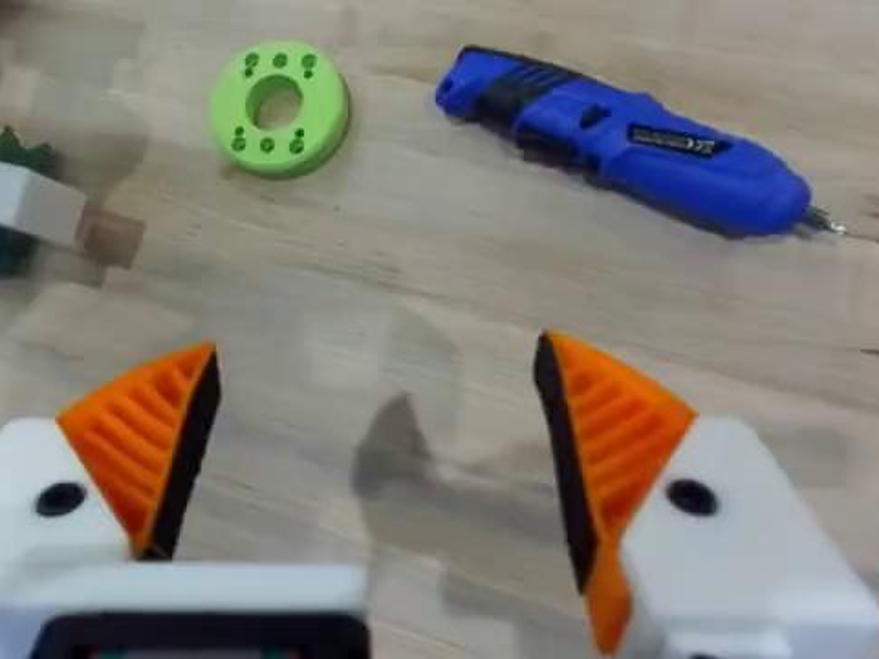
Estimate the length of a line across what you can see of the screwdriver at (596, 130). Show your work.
Physical size ≈ 23.3 cm
Edge pixels: (447, 70), (841, 230)
Size in the image = √((841 − 447)² + (230 − 70)²) = 425 px
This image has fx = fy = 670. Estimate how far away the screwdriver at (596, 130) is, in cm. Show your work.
Depth = focal length × physical size ÷ size in the image = 670 × 23.3 ÷ 425 = 36.7 cm
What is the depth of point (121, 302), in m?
0.447
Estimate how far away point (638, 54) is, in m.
0.405
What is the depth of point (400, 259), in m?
0.413
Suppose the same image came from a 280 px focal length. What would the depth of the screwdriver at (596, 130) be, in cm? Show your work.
Depth = focal length × physical size ÷ size in the image = 280 × 23.3 ÷ 425 = 15.4 cm
